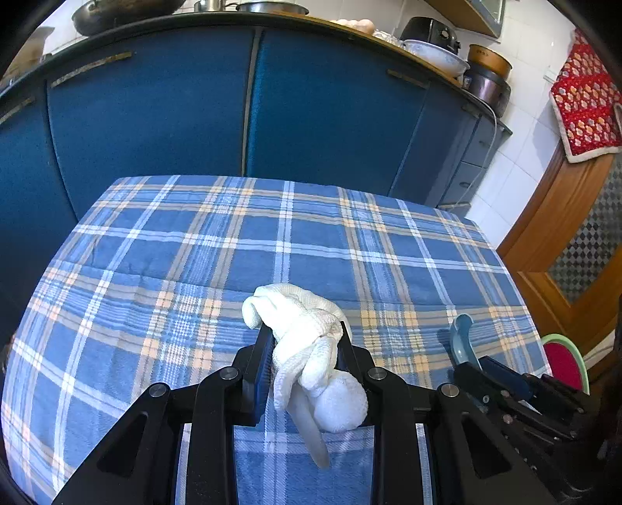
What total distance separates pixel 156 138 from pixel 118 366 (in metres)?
0.37

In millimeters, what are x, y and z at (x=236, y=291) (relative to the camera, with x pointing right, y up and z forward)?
(-50, -19, 170)

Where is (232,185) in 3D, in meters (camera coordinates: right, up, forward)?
(-0.087, 0.095, 0.264)

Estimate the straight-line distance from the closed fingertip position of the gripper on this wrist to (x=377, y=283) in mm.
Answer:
92

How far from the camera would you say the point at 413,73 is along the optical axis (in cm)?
40.1

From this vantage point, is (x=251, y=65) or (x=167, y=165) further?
(x=167, y=165)

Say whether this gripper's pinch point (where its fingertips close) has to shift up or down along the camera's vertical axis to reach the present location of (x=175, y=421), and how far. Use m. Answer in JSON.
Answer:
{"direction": "down", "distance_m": 0.018}

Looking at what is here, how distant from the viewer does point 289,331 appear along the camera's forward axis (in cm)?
9.2

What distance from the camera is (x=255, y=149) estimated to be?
1.396 ft

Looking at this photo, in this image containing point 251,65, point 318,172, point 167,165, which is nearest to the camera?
point 251,65

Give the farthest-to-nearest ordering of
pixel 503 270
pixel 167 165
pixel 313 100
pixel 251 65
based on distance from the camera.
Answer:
pixel 313 100, pixel 167 165, pixel 251 65, pixel 503 270

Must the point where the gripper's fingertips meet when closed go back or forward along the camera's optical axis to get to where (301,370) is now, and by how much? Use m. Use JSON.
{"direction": "back", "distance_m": 0.052}

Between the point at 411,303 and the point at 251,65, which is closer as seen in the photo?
the point at 411,303

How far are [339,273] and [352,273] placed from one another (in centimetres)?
1.2

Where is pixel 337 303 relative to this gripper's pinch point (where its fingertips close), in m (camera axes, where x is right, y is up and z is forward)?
(0.024, 0.007, 0.046)

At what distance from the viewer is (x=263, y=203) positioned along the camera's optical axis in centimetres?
24.9

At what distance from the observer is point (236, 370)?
0.08 m

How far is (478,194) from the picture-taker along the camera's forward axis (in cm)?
103.9

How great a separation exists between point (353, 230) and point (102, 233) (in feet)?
0.88

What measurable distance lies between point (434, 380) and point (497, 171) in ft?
4.33

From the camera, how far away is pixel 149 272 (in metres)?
0.17

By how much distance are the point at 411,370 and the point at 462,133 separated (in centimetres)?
88.9

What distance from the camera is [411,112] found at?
1.639 ft

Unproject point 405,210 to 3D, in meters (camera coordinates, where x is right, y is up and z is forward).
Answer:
(0.131, 0.072, 0.291)

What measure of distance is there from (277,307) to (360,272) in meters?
0.12

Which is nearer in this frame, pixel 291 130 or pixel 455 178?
pixel 291 130

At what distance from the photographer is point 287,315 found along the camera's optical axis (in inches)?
3.87
